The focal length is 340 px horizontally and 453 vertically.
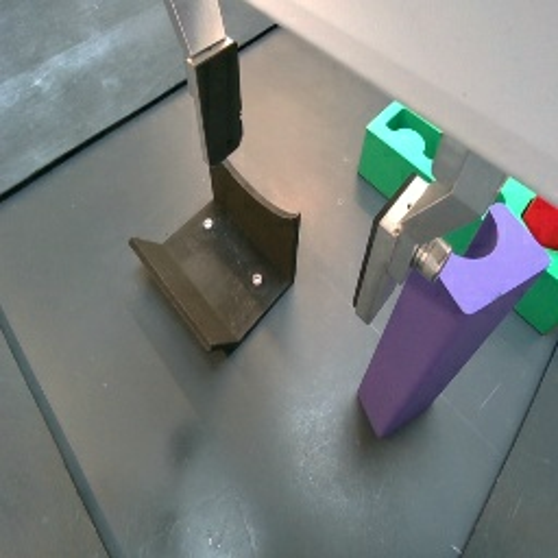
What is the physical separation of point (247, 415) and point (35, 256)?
257mm

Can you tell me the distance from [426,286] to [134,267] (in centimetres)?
28.1

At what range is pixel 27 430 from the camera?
0.256 m

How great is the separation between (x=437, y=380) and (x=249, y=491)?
0.150 m

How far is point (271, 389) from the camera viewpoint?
29.5 cm

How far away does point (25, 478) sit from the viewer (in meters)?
0.234

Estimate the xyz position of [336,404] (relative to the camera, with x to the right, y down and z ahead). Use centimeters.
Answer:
(5.5, 8.0, 29.0)

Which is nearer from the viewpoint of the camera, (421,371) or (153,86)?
(421,371)

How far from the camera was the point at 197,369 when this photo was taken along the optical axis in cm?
30.1

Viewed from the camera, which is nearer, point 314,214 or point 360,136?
point 314,214

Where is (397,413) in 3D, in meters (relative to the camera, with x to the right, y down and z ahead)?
(0.090, 0.072, 0.242)

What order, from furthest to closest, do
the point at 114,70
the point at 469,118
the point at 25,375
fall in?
the point at 114,70 → the point at 25,375 → the point at 469,118

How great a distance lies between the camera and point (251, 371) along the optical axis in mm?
301

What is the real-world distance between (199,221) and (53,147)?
0.202 metres

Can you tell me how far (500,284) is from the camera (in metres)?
0.163

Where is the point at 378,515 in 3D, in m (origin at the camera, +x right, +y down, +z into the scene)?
(0.079, 0.133, 0.253)

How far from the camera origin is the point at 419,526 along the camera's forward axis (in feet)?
0.823

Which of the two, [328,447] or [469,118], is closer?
[469,118]

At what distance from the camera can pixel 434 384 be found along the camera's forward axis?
22.9 centimetres

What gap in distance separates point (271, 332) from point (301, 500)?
11.0cm

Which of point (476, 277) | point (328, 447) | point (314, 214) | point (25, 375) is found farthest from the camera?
point (314, 214)

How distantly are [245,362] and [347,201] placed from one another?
0.614 feet

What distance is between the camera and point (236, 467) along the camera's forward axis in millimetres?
267
